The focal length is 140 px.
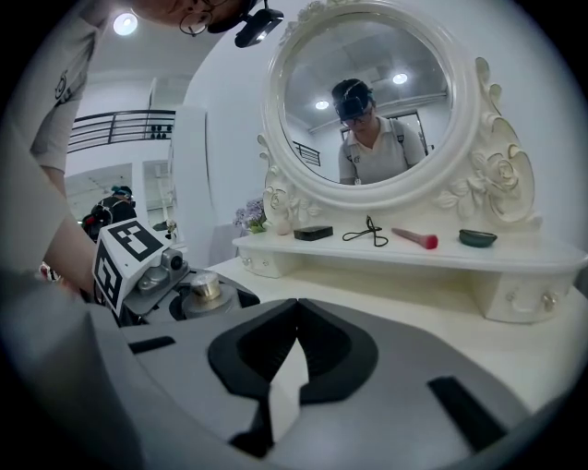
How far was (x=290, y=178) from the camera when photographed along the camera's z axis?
34.6 cm

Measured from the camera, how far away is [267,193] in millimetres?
433

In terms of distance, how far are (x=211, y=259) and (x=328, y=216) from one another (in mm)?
947

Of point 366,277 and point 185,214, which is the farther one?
point 185,214

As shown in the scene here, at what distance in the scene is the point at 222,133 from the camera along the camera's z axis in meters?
0.657

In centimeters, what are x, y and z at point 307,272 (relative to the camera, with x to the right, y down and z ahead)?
(3.4, 9.2, 33.3)

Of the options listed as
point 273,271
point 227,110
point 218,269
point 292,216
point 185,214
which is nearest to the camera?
point 273,271

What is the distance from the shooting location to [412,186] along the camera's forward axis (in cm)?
18.2

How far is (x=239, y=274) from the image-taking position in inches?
15.07

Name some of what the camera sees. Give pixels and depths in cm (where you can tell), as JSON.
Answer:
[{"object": "raised shelf", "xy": [413, 253], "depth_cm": 13.7}, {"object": "black box", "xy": [312, 233], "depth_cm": 26.9}, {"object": "wire clip", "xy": [371, 228]}, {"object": "oval mirror", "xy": [366, 101]}, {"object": "green dish", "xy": [479, 239]}]

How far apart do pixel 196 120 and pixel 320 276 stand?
1.399 metres

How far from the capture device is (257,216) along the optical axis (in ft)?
1.559

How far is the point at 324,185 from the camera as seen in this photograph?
0.291 m

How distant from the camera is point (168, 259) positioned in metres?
0.129

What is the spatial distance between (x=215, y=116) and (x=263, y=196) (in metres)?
0.848

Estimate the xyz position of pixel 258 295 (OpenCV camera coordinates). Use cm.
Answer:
(-7.3, 12.5, 27.3)

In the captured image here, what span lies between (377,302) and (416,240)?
0.112 metres

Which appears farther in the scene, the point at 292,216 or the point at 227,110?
the point at 227,110
